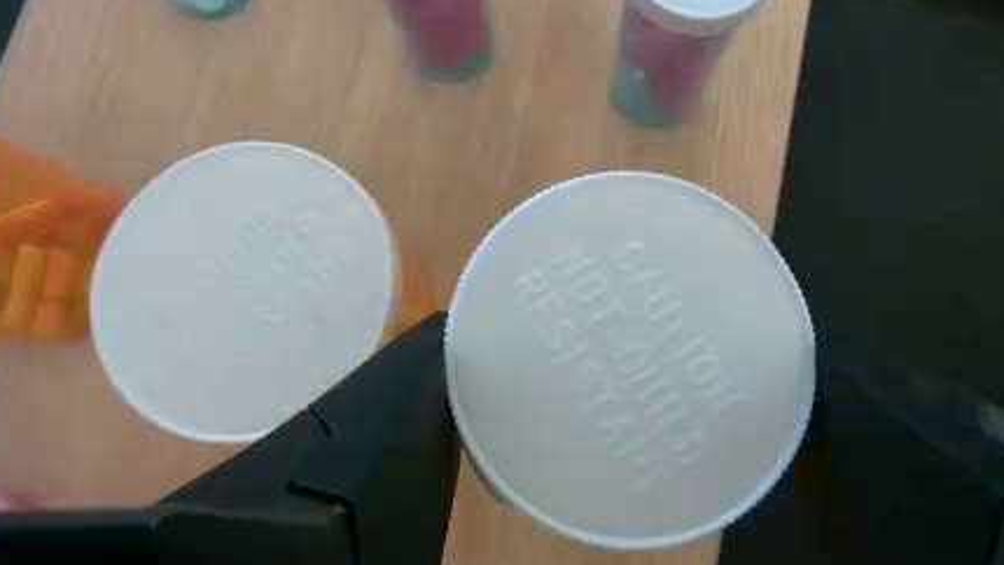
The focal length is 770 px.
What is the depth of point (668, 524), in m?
0.083
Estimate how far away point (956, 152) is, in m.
0.239
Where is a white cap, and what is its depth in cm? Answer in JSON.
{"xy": [629, 332], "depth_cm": 9.0}
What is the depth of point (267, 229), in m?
0.118
